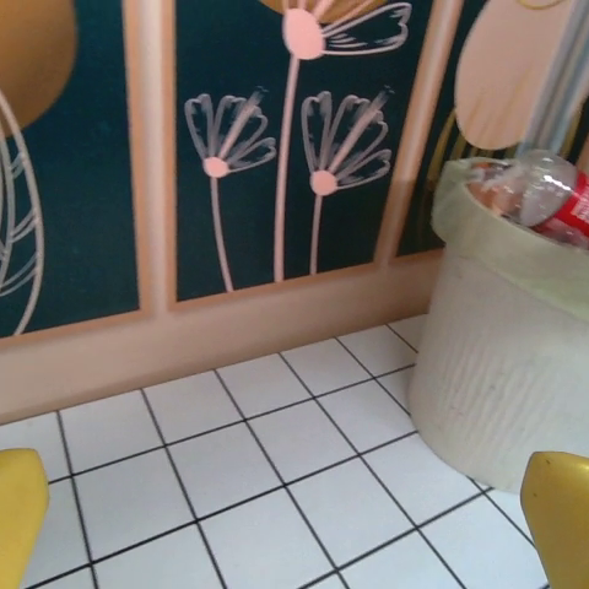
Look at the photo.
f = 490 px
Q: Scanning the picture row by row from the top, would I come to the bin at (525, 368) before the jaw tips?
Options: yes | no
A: yes
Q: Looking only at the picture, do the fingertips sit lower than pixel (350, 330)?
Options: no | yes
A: yes
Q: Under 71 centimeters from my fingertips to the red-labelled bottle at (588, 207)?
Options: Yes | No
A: Yes
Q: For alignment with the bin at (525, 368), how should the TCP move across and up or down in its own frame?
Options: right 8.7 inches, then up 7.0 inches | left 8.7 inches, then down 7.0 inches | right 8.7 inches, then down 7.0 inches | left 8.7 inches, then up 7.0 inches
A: right 8.7 inches, then down 7.0 inches
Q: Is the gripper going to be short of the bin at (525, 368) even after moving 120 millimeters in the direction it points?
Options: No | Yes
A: Yes
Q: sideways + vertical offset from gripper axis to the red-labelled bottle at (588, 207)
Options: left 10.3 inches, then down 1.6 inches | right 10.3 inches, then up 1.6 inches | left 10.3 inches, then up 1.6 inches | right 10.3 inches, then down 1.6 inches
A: right 10.3 inches, then down 1.6 inches
